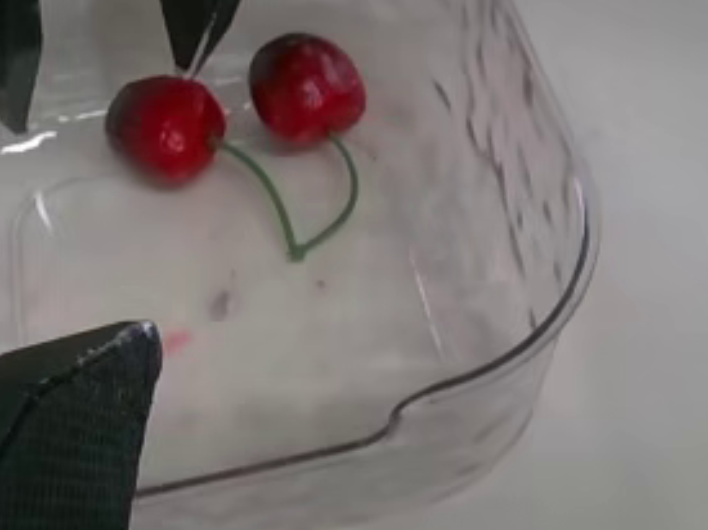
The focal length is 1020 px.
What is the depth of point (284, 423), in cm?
24.6
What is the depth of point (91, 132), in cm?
28.6
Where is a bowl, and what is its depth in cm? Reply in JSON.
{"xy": [343, 384], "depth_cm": 25.3}
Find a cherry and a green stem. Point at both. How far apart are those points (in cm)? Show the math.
Cherry: at (166, 119), depth ≈ 26.8 cm
Green stem: at (297, 248), depth ≈ 27.2 cm
Offset across the image ≈ 4.8 cm
Depth offset = 27.2 - 26.8 = 0.4 cm
Straight-line distance = √(offset across the image² + depth offset²) = √(4.8² + 0.4²) = 4.8 cm
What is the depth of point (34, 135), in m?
0.282
